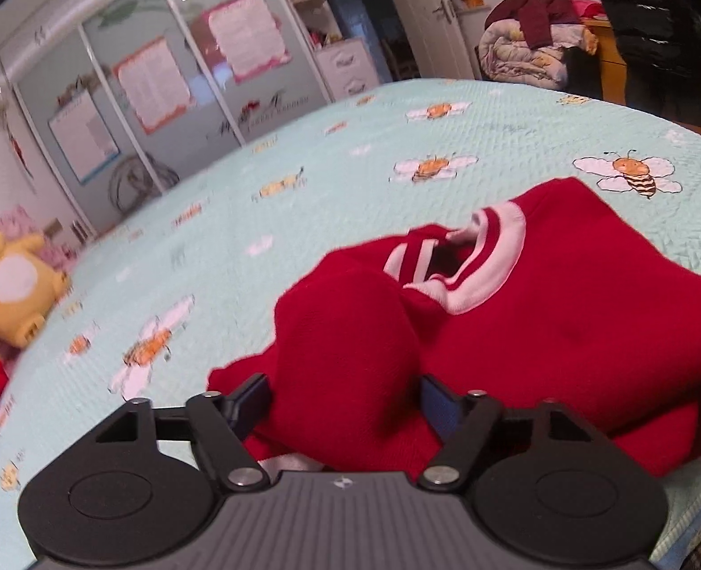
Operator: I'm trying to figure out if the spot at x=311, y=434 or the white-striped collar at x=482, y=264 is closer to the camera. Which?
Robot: spot at x=311, y=434
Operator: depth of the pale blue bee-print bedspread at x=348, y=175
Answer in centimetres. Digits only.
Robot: 59.7
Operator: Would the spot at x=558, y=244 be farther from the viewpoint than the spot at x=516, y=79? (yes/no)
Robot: No.
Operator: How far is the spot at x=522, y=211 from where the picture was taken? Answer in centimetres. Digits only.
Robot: 27.2
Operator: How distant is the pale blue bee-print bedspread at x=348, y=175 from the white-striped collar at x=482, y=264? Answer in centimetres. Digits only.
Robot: 40.6
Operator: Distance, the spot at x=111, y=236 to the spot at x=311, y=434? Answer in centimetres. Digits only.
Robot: 160.1
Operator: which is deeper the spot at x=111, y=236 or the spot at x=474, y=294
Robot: spot at x=111, y=236
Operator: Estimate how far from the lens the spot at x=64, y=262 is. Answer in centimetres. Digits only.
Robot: 128.4
